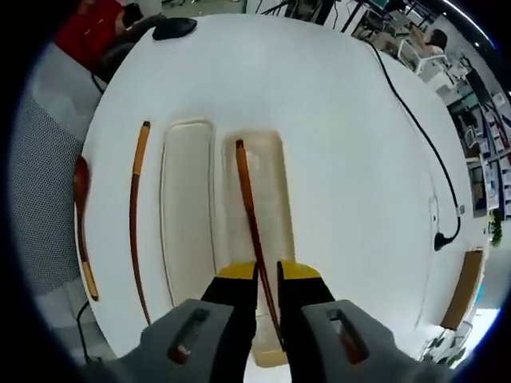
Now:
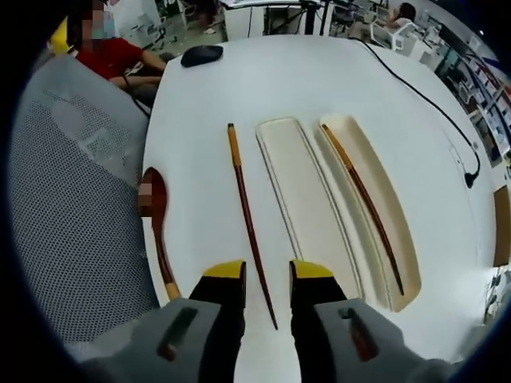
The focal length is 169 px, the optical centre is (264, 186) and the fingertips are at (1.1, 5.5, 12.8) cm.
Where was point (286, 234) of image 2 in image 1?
[159, 254]
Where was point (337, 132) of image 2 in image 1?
[253, 154]
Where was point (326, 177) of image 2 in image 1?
[215, 210]
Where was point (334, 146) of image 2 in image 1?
[238, 172]
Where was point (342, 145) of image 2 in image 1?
[250, 174]
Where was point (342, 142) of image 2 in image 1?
[252, 170]
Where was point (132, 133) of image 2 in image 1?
[88, 103]
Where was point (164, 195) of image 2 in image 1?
[85, 183]
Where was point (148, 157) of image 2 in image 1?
[88, 137]
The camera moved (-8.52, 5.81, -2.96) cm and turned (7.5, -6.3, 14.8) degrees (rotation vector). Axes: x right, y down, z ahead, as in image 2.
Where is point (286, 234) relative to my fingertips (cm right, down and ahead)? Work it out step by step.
In image 1: (159, 254)
Lens distortion: too large to triangulate
Depth ≈ 15.7 cm
Right of the camera ≈ 2.1 cm
Down from the camera ≈ 4.6 cm
From the fingertips = (right, down, depth) − fingertips = (2.1, 4.6, 15.7) − (1.1, 5.5, 12.8) = (1.0, -0.9, 2.9) cm
Would closing now pinch that exact spot? no
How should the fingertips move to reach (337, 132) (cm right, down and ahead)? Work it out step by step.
In image 1: (253, 154)
Lens distortion: too large to triangulate
Depth ≈ 18.8 cm
Right of the camera ≈ 9.0 cm
Down from the camera ≈ -6.7 cm
From the fingertips = (right, down, depth) − fingertips = (9.0, -6.7, 18.8) − (1.1, 5.5, 12.8) = (7.9, -12.2, 6.0) cm
Would closing now pinch that exact spot? no
